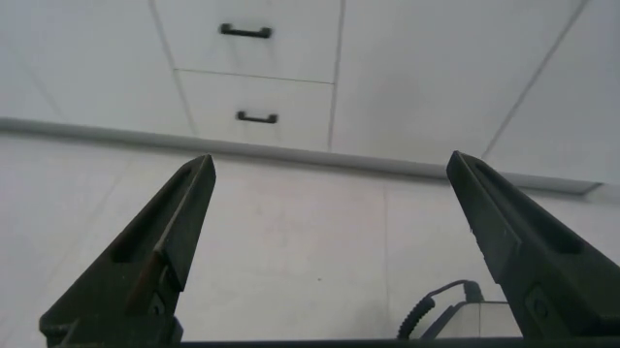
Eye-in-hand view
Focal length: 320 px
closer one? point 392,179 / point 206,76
Should be point 206,76.

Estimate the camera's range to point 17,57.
It's about 77.7 cm away.

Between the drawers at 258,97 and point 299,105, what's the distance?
roughly 9.9 cm

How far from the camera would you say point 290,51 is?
Its depth is about 65.6 cm.

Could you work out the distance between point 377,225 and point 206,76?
Roughly 57.0 cm.

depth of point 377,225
The depth is 85.1 cm.

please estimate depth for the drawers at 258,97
Estimated at 75.7 cm.

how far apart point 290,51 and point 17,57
approx 69.0 cm

